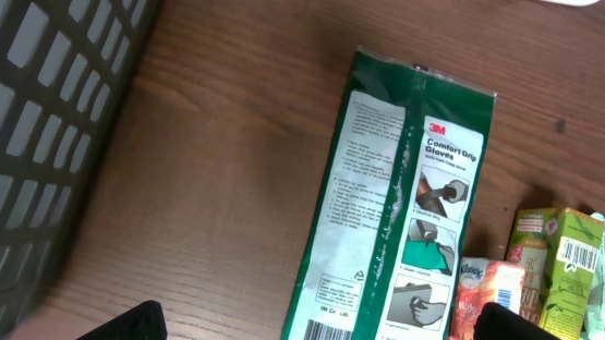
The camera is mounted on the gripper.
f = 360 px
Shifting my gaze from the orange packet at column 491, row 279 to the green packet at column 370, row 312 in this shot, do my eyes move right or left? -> left
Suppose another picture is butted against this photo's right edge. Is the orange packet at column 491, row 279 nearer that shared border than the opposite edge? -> yes
